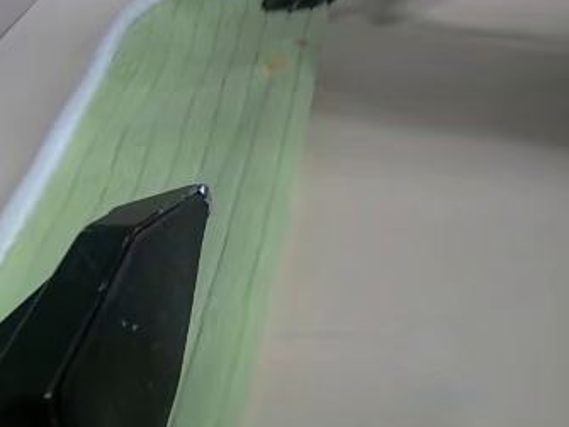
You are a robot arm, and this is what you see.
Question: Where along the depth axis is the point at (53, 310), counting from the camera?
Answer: about 7 centimeters

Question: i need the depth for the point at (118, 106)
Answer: about 33 centimeters

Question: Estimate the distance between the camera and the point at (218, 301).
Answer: about 25 centimeters

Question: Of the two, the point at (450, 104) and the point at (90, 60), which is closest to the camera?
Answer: the point at (450, 104)

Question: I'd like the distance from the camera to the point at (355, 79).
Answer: about 33 centimeters

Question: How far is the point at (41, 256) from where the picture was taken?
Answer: about 27 centimeters

